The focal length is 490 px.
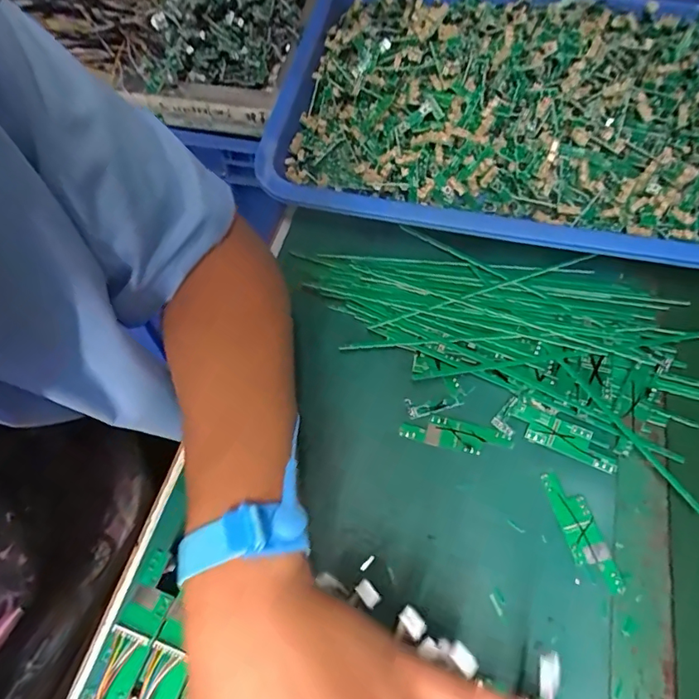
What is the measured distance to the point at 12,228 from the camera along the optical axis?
0.22 metres

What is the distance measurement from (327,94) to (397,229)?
6.19 inches

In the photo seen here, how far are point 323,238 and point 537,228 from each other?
7.39 inches

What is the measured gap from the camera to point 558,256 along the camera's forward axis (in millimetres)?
423

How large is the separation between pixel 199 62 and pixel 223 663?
0.52 metres

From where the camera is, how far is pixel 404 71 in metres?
0.45

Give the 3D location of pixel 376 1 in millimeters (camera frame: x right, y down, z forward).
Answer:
(29, -379, 538)

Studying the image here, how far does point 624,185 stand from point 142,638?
0.47m

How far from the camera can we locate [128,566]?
1.112ft

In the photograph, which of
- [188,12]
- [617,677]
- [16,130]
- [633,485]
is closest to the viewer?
[16,130]

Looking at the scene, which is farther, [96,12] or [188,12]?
[96,12]

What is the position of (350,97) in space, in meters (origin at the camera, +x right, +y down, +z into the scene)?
(0.001, -0.240, 0.470)

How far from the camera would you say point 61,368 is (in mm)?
263

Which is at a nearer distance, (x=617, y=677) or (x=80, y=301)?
(x=80, y=301)

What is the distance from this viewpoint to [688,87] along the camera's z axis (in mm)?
488

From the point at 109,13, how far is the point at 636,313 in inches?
24.70

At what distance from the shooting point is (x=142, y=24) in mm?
537

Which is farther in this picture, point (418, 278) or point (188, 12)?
point (188, 12)

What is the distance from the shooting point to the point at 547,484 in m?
0.35

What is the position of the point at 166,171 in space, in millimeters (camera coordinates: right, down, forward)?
(-107, -105, 291)

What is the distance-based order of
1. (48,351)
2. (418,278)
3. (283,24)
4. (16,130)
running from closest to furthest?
1. (16,130)
2. (48,351)
3. (418,278)
4. (283,24)

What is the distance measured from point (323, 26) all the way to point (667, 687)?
0.63 metres

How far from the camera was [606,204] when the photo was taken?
419mm
